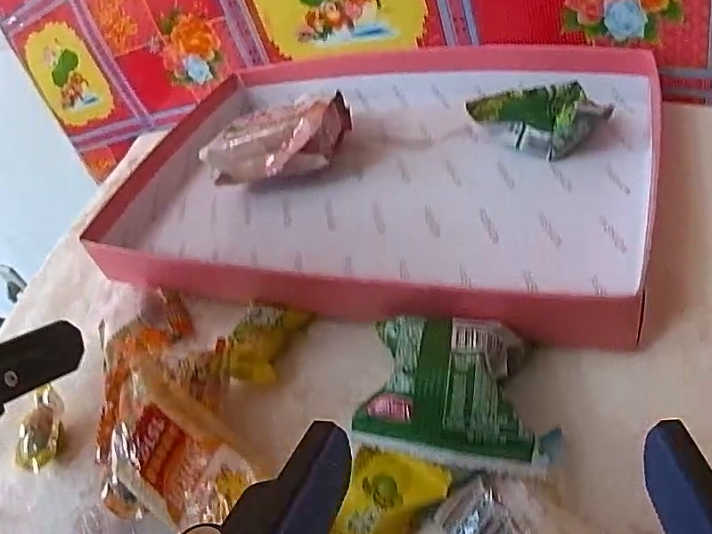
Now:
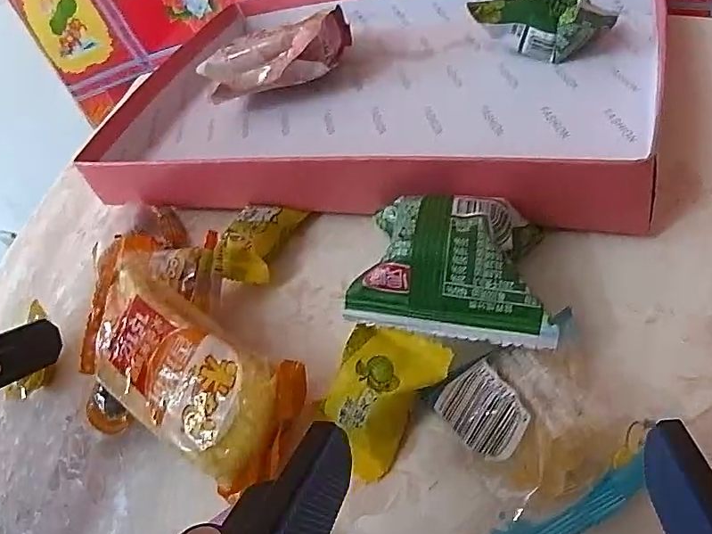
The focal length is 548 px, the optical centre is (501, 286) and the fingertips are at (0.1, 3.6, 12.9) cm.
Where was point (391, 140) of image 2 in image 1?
[391, 242]
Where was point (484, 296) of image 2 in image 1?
[480, 429]
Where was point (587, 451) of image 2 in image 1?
out of view
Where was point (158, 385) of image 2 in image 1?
[176, 489]
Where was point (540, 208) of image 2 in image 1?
[533, 331]
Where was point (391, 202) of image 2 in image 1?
[393, 318]
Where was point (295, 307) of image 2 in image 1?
[300, 410]
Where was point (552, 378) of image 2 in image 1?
[542, 506]
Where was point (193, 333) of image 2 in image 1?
[208, 444]
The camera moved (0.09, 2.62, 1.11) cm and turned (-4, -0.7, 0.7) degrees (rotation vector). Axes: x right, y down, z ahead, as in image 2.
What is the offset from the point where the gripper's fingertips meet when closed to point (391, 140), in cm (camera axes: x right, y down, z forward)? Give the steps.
Match in image 1: (391, 242)
Lens distortion: small
With the camera's turn undone = (391, 242) rotated by (4, 0.7, -0.7) degrees = (396, 205)
Disparity in y = 205 − 140 = 65 px
Pixels from centre = 205 − 286 = -81 px
Depth = (focal length × move down − pixels from centre × move ahead) / disparity = (548 × 2.62 − (-81) × 1.11) / 65 = (1435.76 − (-89.91)) / 65 = 1525.67 / 65 = 23.5 cm
Right of the camera ≈ -4.9 cm
Down from the camera ≈ -6.5 cm
From the fingertips = (right, down, depth) − fingertips = (-4.9, -6.5, 23.5) − (0.1, 3.6, 12.9) = (-5.0, -10.1, 10.6) cm
Between the fingers? no
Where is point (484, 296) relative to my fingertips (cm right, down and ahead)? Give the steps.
Match in image 1: (480, 429)
Lens distortion: small
With the camera's turn undone = (480, 429) rotated by (4, 0.7, -0.7) degrees = (488, 389)
Disparity in y = 389 − 296 = 93 px
Pixels from centre = 389 − 286 = 103 px
Depth = (focal length × move down − pixels from centre × move ahead) / disparity = (548 × 2.62 − 103 × 1.11) / 93 = (1435.76 − 114.33) / 93 = 1321.43 / 93 = 14.2 cm
Right of the camera = (x − centre x) × depth / focal length = (484 − 501) × 14.2 / 548 = -0.4 cm
Down from the camera = (y − centre y) × depth / focal length = (296 − 286) × 14.2 / 548 = 0.3 cm
From the fingertips = (right, down, depth) − fingertips = (-0.4, 0.3, 14.2) − (0.1, 3.6, 12.9) = (-0.5, -3.3, 1.3) cm
Between the fingers? no
